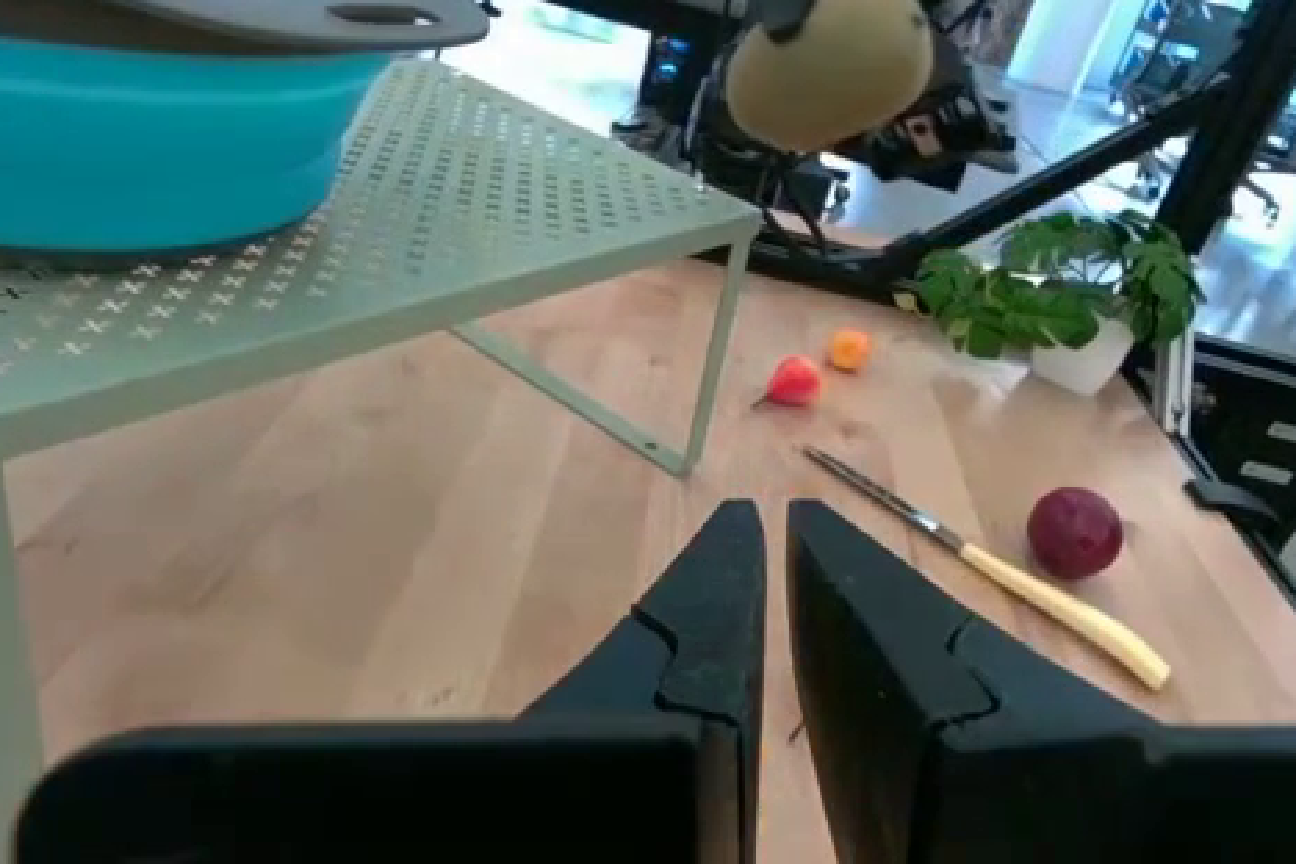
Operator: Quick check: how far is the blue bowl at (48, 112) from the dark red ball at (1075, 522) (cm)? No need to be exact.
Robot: 45
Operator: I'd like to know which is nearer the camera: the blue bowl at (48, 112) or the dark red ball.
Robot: blue bowl
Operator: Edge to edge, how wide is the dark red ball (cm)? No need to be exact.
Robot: 5
